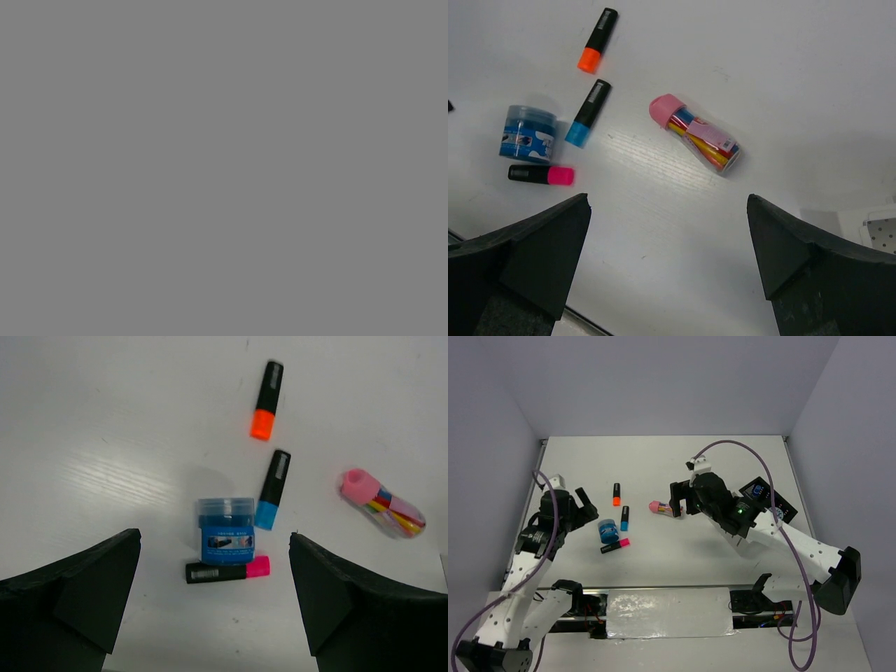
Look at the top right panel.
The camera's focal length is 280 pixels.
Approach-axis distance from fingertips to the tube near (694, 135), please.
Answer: about 16.3 cm
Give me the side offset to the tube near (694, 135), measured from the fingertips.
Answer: right by 2.5 cm
